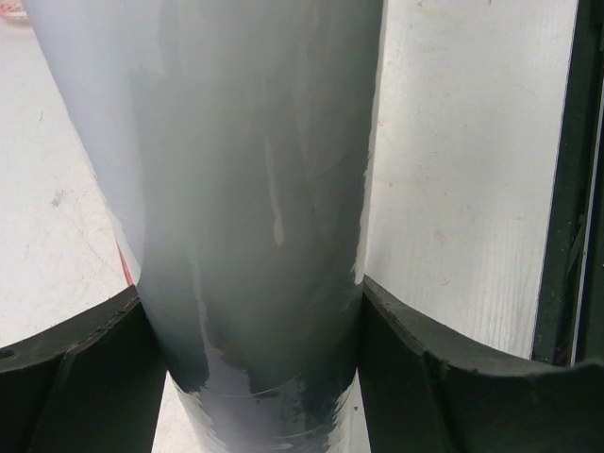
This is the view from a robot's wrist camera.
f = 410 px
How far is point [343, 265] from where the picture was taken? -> 3.7 inches
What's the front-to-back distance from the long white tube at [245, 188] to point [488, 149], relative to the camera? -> 9.2 inches
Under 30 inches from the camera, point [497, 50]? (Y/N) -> Y
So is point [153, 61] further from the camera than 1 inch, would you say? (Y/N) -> Y
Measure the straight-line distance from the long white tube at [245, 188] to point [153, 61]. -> 1.0 inches
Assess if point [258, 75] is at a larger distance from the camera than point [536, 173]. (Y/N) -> N
